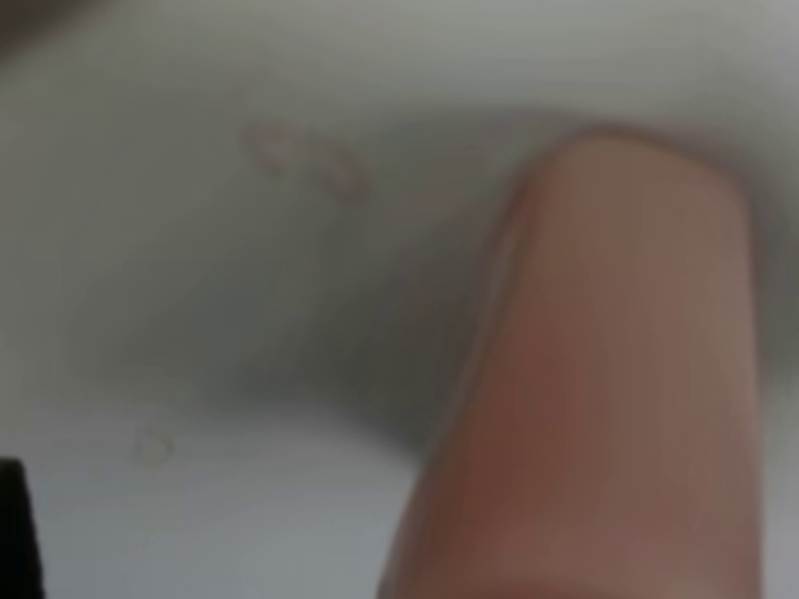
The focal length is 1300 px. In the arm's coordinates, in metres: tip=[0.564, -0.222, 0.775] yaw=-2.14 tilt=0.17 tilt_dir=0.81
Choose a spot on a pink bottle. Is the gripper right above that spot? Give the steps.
Pink bottle: pixel (593, 445)
Spot straight below the gripper: (635, 332)
Error right in the picture: about 0.003 m
Error up in the picture: about 0.020 m (measured parallel to the ground, though from here the point appears below the landing spot)
Picture right, in the arm's axes = (cos(yaw), sin(yaw)) = (cos(-2.14), sin(-2.14)) = (-0.539, -0.842)
Picture up, in the arm's axes = (-sin(yaw), cos(yaw)) = (0.842, -0.539)
Move = error right * picture right + error up * picture up = 0.003 * (-0.539, -0.842) + 0.020 * (0.842, -0.539) = (0.015, -0.013) m
New position = tip + move = (0.564, -0.222) + (0.015, -0.013) = (0.579, -0.235) m
Distance to move = sqrt(0.015^2 + (-0.013)^2) = 0.01985 m
Lined up (within 0.02 m)? 0.01985 < 0.02, so yes
